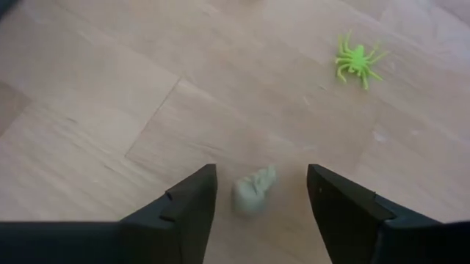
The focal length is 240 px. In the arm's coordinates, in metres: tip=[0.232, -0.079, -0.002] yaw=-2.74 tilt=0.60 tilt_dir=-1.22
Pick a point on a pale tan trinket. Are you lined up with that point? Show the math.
Pale tan trinket: pixel (253, 191)
Going straight down, the gripper lands at: (257, 174)
Offset right in the picture ≈ -0.003 m
Offset up in the picture ≈ -0.009 m
Picture right, in the arm's axes = (cos(yaw), sin(yaw)) = (cos(-2.74), sin(-2.74)) = (-0.920, -0.391)
Picture up, in the arm's axes = (-sin(yaw), cos(yaw)) = (0.391, -0.920)
Move = offset right × picture right + offset up × picture up = -0.003 × (-0.920, -0.391) + (-0.009) × (0.391, -0.920) = (-0.001, 0.009) m
Target = tip + move = (0.232, -0.079) + (-0.001, 0.009) = (0.231, -0.070) m
Length of the move = √((-0.001)² + 0.009²) = 0.009 m
Lined up (within 0.02 m)? 0.009 < 0.02, so yes
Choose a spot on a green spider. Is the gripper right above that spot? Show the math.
Green spider: pixel (358, 60)
Going straight down, the gripper lands at: (257, 174)
Offset right in the picture ≈ 0.058 m
Offset up in the picture ≈ 0.065 m
Picture right, in the arm's axes = (cos(yaw), sin(yaw)) = (cos(-2.74), sin(-2.74)) = (-0.920, -0.391)
Picture up, in the arm's axes = (-sin(yaw), cos(yaw)) = (0.391, -0.920)
Move = offset right × picture right + offset up × picture up = 0.058 × (-0.920, -0.391) + 0.065 × (0.391, -0.920) = (-0.028, -0.082) m
Target = tip + move = (0.232, -0.079) + (-0.028, -0.082) = (0.204, -0.161) m
Length of the move = √((-0.028)² + (-0.082)²) = 0.087 m
Lined up (within 0.02 m)? 0.087 ≥ 0.02, so no
